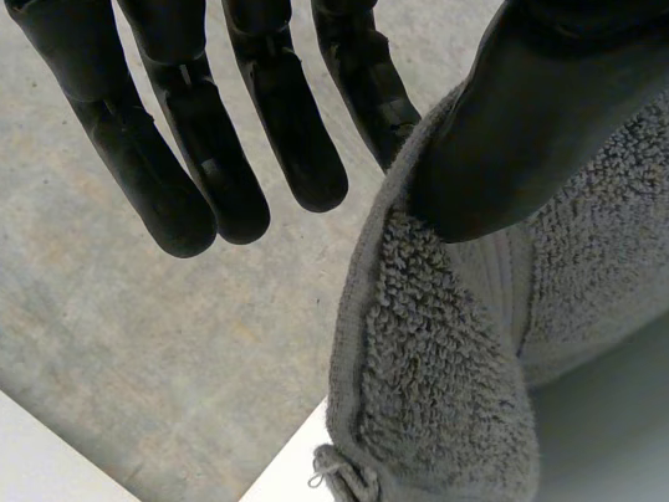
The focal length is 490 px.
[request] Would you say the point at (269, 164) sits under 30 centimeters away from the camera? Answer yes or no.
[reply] No.
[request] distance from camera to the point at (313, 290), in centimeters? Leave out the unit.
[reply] 71.1
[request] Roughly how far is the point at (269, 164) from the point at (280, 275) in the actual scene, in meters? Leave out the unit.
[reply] 0.160
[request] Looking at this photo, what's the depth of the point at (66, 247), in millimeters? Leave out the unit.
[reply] 634
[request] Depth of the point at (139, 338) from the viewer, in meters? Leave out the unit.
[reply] 0.652
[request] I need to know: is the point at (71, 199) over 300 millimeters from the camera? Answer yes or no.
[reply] Yes.
